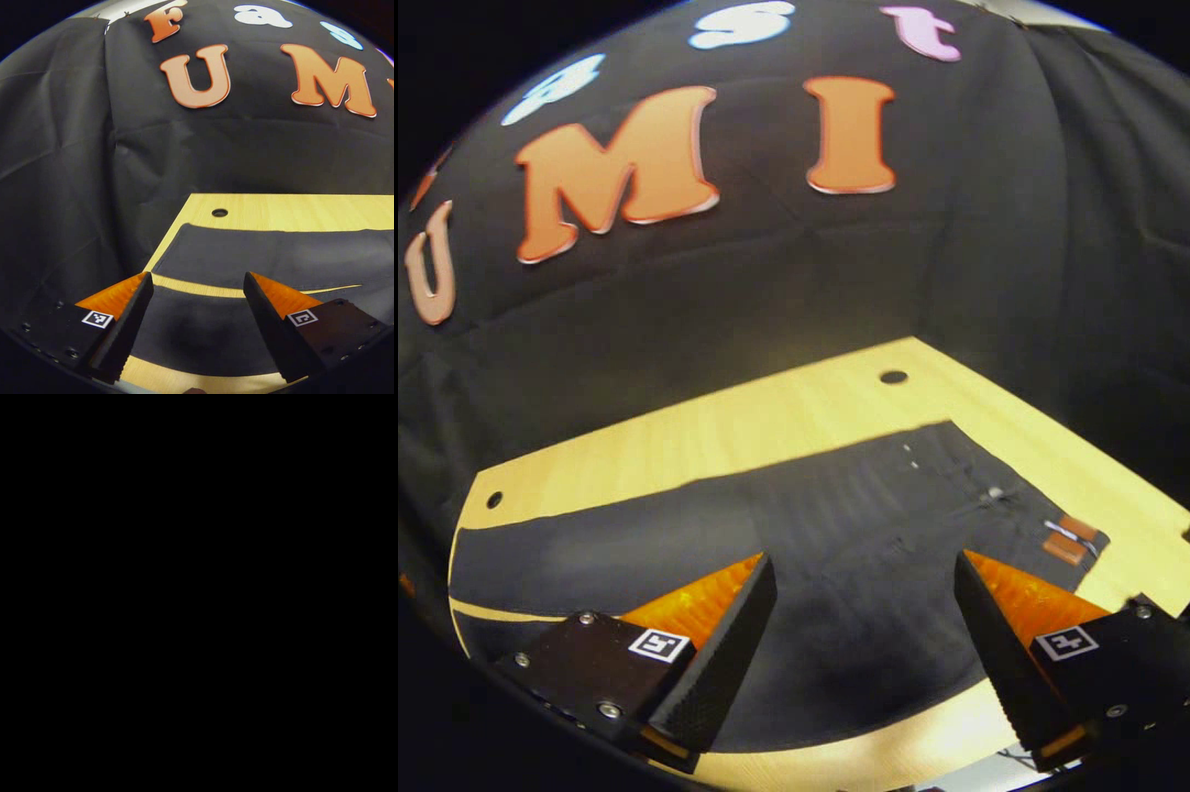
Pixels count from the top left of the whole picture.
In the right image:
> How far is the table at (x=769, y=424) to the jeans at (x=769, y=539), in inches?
Approximately 11.1 inches.
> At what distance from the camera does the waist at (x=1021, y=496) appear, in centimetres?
Approximately 30.7 centimetres.
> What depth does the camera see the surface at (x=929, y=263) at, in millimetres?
Approximately 664 millimetres.
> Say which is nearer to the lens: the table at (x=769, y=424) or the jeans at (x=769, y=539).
The jeans.
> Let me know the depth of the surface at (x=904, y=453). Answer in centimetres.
Approximately 43.0 centimetres.
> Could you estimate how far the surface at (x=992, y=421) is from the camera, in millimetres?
Approximately 481 millimetres.
